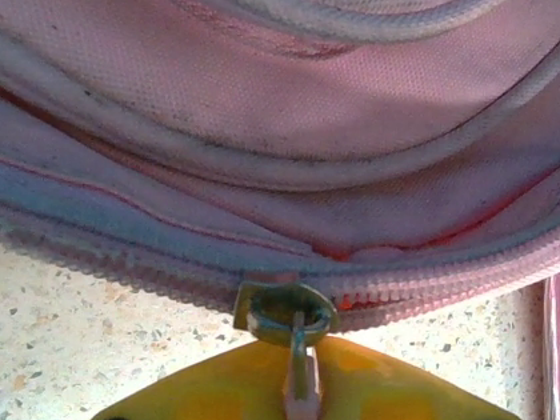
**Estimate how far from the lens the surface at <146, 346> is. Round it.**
Around 15 cm.

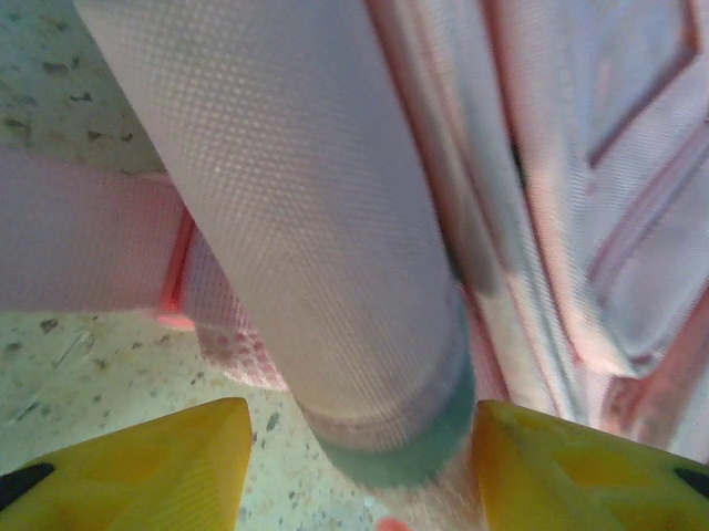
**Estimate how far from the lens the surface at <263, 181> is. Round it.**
Around 5 cm.

